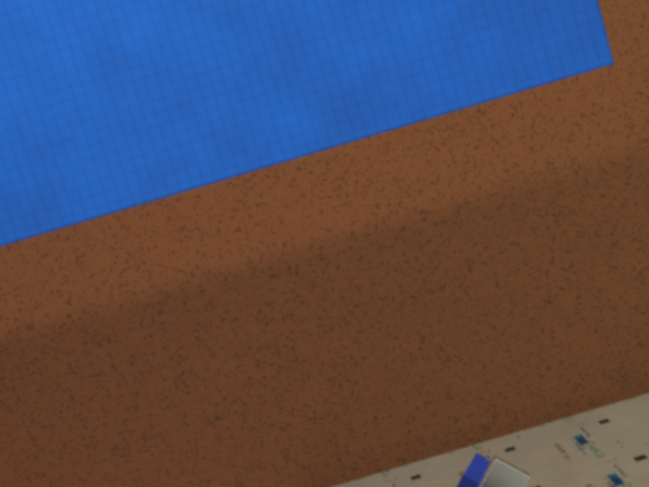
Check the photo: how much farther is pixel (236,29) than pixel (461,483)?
About 0.33 m.

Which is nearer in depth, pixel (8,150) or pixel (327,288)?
Pixel (8,150).

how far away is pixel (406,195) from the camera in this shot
About 1.70 m.

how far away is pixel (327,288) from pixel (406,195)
About 0.22 m.

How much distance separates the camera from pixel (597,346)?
About 1.76 m.

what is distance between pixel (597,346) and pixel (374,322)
About 0.41 m.

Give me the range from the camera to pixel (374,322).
About 1.74 m.

